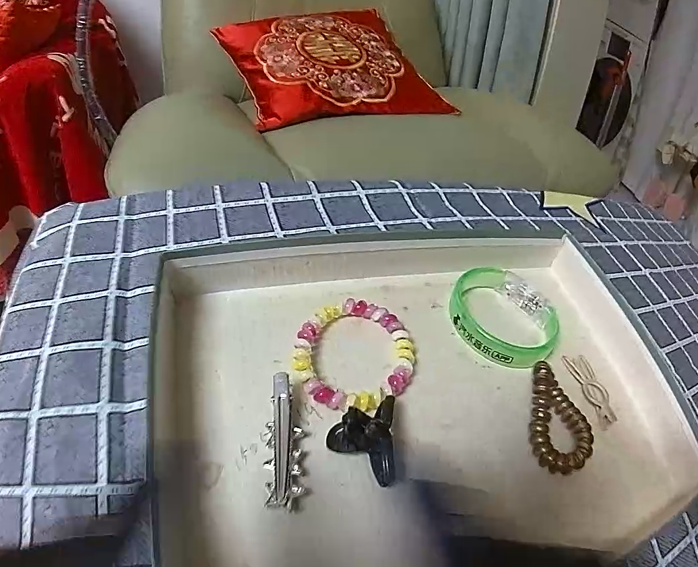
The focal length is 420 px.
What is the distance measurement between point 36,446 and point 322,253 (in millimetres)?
190

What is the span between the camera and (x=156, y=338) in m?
0.175

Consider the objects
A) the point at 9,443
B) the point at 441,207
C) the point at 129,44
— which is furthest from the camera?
the point at 129,44

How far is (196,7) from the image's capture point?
0.815 metres

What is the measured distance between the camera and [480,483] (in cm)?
17.3

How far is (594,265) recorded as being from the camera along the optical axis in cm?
27.2

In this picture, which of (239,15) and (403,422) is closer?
(403,422)

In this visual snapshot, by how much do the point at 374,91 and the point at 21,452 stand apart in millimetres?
803

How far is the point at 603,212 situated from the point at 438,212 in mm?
241

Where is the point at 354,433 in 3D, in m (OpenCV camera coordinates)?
(0.003, 0.062, 0.167)

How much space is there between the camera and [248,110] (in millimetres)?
836

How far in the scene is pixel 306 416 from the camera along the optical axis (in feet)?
0.616

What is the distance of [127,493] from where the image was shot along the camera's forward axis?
147mm

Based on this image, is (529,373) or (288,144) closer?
(529,373)

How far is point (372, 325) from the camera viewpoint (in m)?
0.235

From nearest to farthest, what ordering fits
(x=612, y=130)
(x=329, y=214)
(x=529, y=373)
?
(x=529, y=373)
(x=329, y=214)
(x=612, y=130)

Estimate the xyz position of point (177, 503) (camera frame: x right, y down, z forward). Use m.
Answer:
(-0.068, 0.089, 0.140)

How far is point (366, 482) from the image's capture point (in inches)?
6.58

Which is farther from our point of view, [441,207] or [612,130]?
[612,130]

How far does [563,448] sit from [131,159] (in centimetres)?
57.2

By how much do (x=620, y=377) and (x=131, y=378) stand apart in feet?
1.008

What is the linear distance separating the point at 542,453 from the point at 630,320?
0.127 meters

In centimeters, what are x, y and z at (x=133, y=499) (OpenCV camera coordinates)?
(-9.3, 9.4, 14.6)
